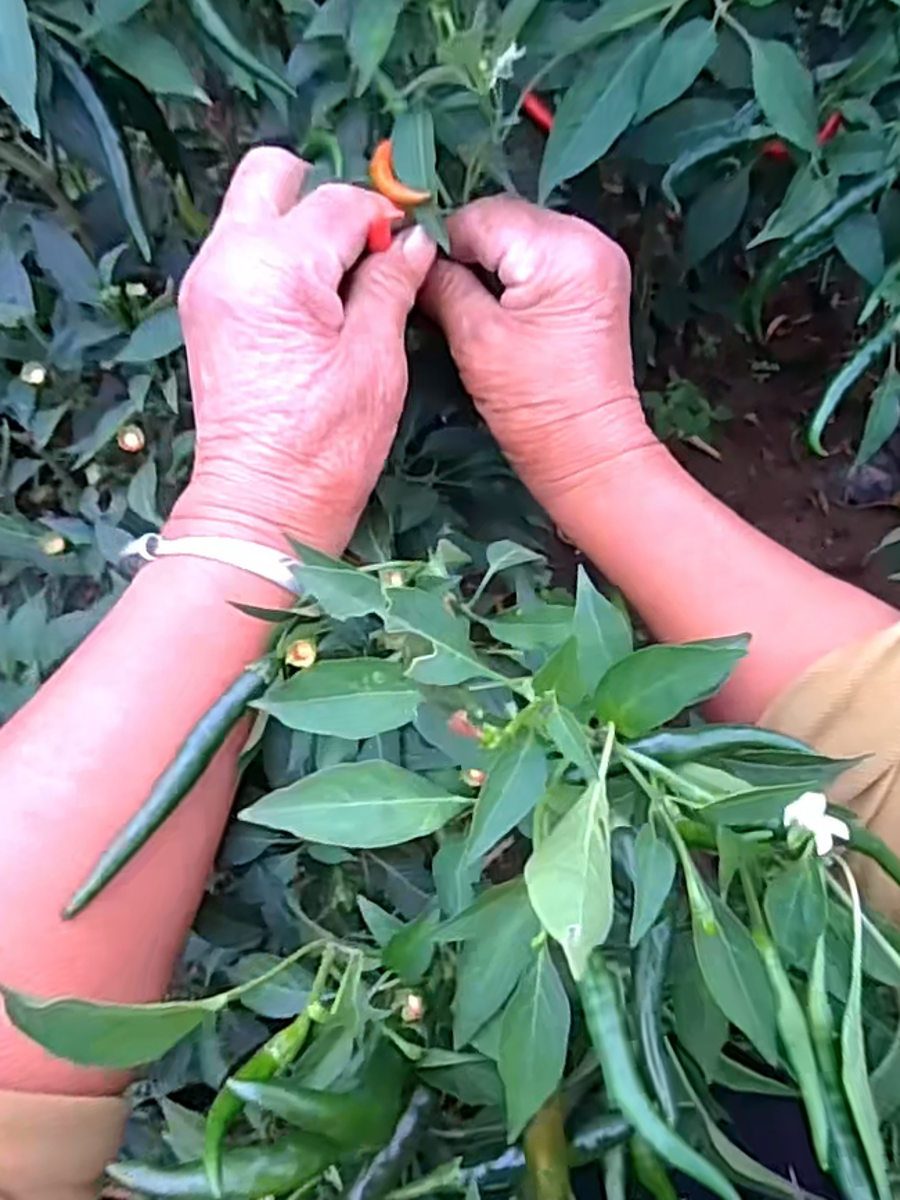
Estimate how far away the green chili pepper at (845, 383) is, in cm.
34.3
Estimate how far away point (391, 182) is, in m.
0.276
